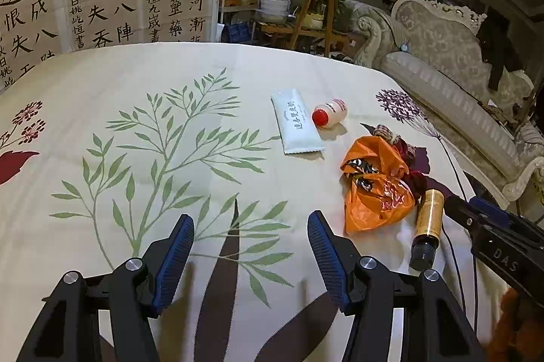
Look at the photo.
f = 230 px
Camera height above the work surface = 14 cm.
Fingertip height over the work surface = 2 cm.
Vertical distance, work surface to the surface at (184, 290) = 0 cm.
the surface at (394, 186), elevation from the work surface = 4 cm.
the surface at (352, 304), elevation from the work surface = 6 cm.
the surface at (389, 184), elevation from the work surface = 3 cm.
